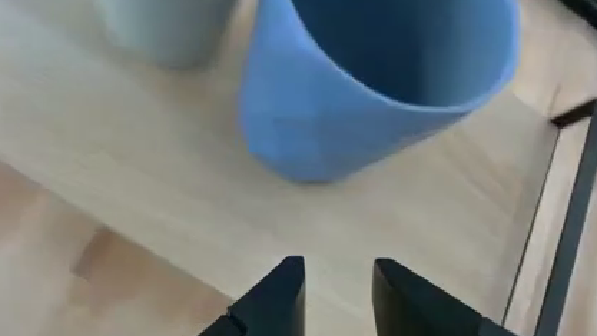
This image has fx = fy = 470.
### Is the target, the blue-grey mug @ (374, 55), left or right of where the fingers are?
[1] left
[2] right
[2] right

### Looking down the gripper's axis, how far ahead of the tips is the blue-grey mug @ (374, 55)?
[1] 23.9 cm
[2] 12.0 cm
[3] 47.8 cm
[2] 12.0 cm

